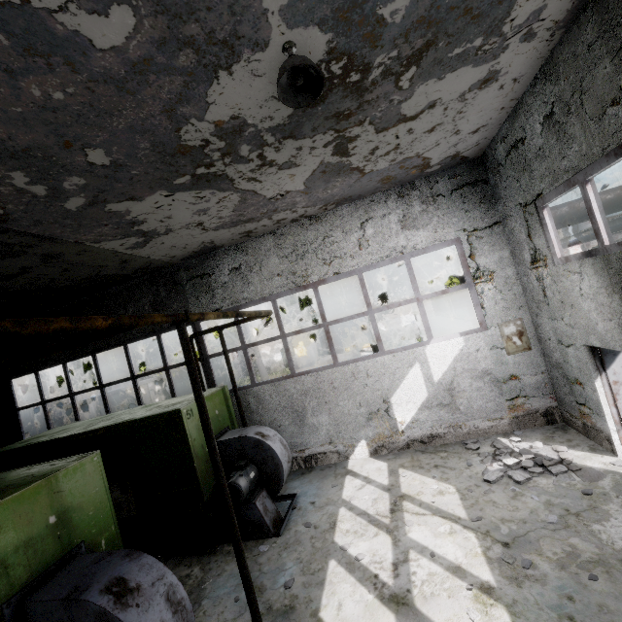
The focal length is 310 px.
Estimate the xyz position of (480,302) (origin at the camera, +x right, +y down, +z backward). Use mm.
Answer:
(4331, -211, -7941)

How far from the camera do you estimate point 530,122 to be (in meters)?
5.60

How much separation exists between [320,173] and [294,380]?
18.2ft

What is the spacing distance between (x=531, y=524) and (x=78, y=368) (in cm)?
2662

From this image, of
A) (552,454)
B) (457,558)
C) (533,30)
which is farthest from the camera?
(552,454)

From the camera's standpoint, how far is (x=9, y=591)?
3268mm

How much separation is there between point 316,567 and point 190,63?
730cm

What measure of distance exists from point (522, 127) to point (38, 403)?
53.1 feet

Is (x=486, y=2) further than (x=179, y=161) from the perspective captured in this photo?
No

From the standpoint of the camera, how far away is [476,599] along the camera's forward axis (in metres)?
3.98

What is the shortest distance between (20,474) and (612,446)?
997 centimetres

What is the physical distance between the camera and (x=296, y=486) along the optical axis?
809 cm

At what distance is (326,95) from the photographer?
14.0 feet

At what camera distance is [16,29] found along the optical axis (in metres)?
2.54

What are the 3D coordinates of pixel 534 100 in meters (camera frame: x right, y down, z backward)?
(3.82, -3.60, -5.33)

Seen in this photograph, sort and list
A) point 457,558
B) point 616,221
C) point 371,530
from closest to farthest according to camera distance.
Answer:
point 457,558, point 371,530, point 616,221

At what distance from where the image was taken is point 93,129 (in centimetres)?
375

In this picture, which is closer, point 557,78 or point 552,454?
point 557,78

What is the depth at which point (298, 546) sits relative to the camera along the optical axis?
5.84 metres

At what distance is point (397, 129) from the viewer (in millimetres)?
5598

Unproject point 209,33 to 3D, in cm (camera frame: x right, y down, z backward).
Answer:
(-98, -268, -300)

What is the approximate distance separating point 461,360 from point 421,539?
435 centimetres

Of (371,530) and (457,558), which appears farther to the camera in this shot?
(371,530)
